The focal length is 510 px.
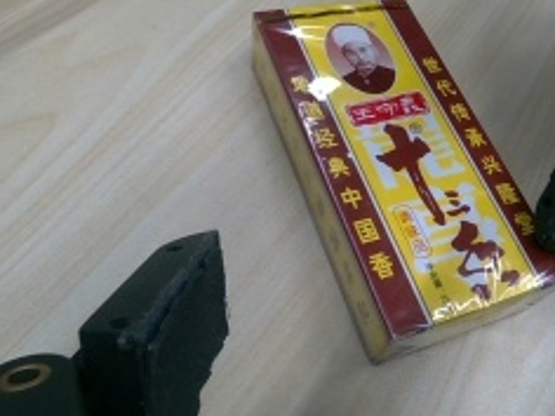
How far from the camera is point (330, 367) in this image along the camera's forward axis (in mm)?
142

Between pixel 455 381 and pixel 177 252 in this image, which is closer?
pixel 177 252

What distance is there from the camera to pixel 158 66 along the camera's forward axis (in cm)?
19.3

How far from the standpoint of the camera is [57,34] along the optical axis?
0.197 m

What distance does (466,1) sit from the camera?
22.9cm

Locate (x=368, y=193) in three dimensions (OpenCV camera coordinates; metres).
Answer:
(0.026, -0.004, 0.143)

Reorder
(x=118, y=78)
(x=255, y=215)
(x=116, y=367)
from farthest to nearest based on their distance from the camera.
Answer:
(x=118, y=78) > (x=255, y=215) > (x=116, y=367)

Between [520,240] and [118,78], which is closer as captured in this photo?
[520,240]

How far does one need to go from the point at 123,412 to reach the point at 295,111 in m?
0.108

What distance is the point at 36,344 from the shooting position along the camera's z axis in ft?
0.464

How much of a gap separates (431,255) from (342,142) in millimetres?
43

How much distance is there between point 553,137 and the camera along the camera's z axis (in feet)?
0.629

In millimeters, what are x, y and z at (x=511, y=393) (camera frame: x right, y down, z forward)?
(69, 55, 139)

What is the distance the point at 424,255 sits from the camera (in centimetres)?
13.4

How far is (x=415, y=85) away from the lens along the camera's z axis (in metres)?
0.166

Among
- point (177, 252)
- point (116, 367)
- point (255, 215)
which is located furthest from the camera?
point (255, 215)

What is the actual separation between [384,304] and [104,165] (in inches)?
3.91

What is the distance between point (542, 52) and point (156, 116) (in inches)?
6.54

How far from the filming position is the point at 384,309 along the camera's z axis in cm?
12.6

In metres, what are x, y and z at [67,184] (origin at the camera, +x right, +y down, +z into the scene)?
(-0.063, -0.007, 0.166)

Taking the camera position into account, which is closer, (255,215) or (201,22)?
(255,215)

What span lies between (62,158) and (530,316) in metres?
0.156

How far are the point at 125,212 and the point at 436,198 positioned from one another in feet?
0.306
